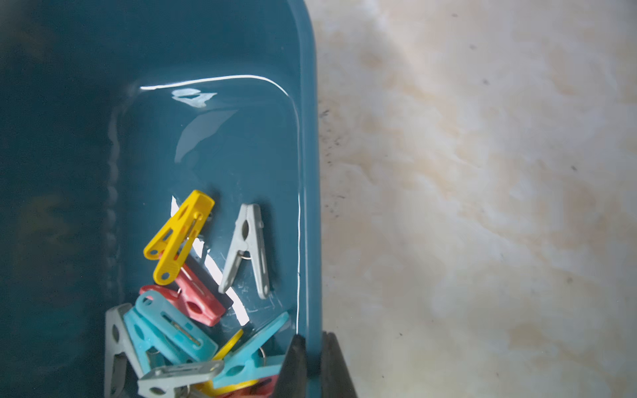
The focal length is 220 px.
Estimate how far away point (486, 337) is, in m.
0.135
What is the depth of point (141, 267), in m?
0.150
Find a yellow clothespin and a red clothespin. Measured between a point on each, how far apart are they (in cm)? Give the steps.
Yellow clothespin: at (180, 230), depth ≈ 13.5 cm
Red clothespin: at (193, 300), depth ≈ 13.9 cm
Difference across the image ≈ 4.2 cm
Depth difference = 13.9 - 13.5 = 0.4 cm
Straight-line distance = √(difference across the image² + depth difference²) = √(4.2² + 0.4²) = 4.2 cm
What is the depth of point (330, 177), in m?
0.149
